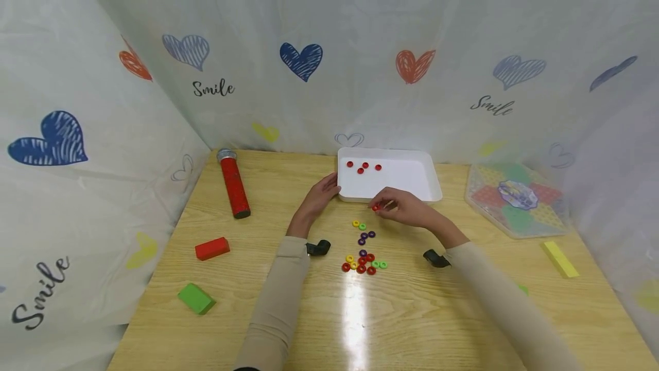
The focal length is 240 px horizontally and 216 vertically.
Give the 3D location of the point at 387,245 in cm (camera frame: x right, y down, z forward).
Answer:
(13.1, 15.7, 56.4)

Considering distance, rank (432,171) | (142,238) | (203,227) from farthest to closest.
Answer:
(432,171)
(203,227)
(142,238)

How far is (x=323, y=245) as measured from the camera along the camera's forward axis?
523 mm

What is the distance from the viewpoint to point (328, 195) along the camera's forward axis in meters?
0.563

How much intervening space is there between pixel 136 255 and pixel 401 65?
2.080 feet

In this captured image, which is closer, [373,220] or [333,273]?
[333,273]

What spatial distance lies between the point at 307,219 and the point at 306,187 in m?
0.152

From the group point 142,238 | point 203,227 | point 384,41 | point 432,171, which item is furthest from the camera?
point 432,171

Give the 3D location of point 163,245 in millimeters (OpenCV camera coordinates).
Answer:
(-363, 143, 516)

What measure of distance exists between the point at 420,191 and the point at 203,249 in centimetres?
56.7

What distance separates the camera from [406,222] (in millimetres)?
477

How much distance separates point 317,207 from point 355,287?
202mm

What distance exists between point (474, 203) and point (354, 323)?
455mm

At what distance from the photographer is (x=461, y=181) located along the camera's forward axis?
70.5 cm

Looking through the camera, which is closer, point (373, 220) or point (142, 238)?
point (142, 238)

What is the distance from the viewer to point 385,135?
646 mm

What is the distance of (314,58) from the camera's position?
434 millimetres

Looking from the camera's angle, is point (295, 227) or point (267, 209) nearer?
point (295, 227)

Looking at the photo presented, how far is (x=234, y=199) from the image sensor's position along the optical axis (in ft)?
1.885

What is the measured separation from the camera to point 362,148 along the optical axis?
69.4 cm

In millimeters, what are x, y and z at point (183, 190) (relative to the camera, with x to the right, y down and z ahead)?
(-369, 14, 593)

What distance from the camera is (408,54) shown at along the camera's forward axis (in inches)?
17.08

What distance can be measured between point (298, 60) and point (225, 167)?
13.63 inches
